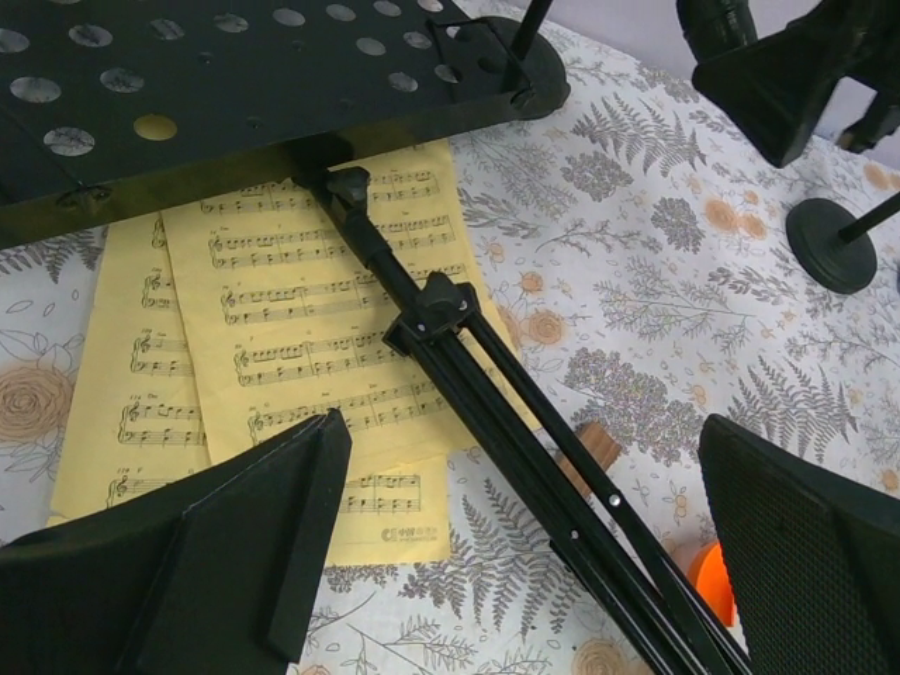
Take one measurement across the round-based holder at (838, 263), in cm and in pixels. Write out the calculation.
True size ≈ 10.8 cm
Edges: (800, 204), (862, 287)
Size in the image = sqrt((862 - 800)^2 + (287 - 204)^2) = 104 px
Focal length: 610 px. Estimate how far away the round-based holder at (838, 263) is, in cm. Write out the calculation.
Depth = focal length * true size / size in the image = 610 * 10.8 / 104 = 63.3 cm
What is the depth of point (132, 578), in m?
0.07
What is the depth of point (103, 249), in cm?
36.4
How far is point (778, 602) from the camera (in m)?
0.10
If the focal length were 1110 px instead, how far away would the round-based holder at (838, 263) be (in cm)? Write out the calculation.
Depth = focal length * true size / size in the image = 1110 * 10.8 / 104 = 115.3 cm
